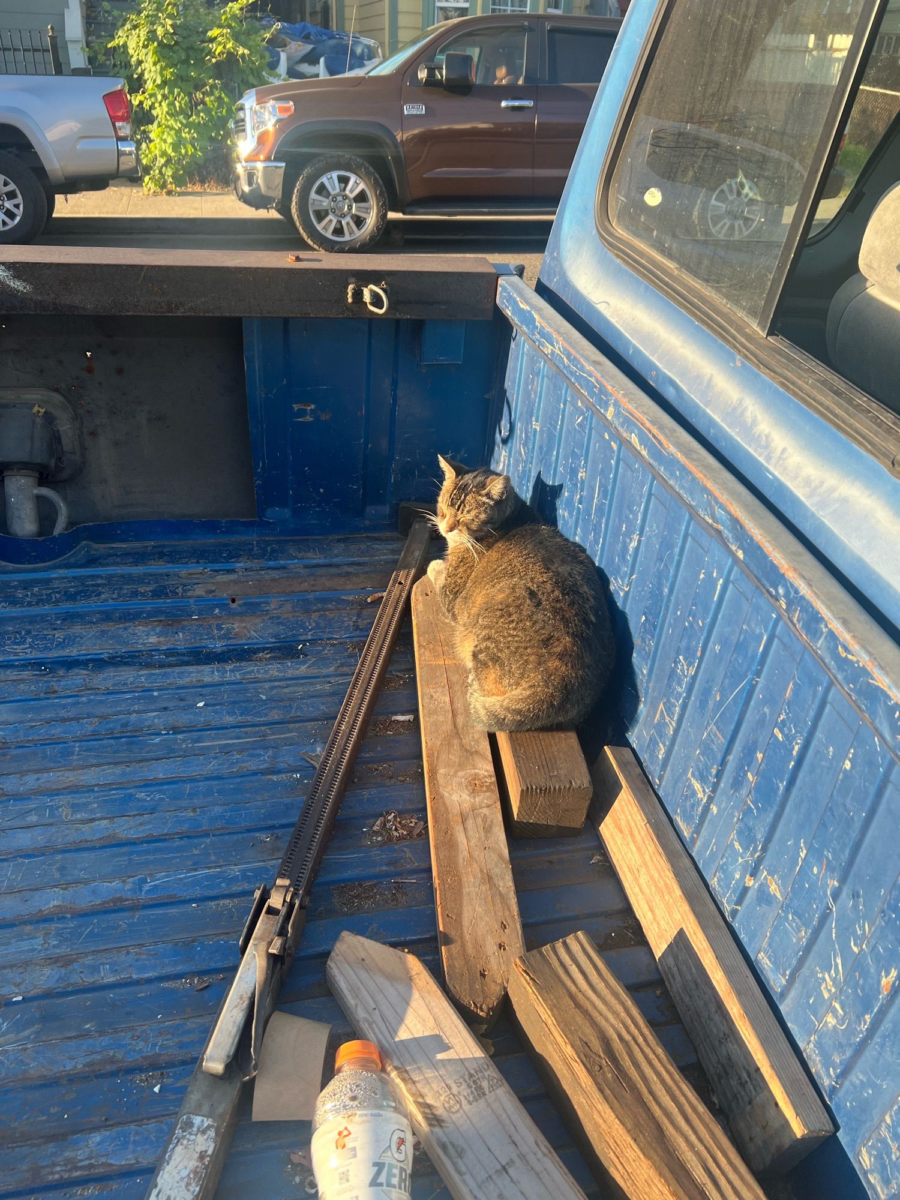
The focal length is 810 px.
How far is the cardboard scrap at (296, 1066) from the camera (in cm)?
166.3
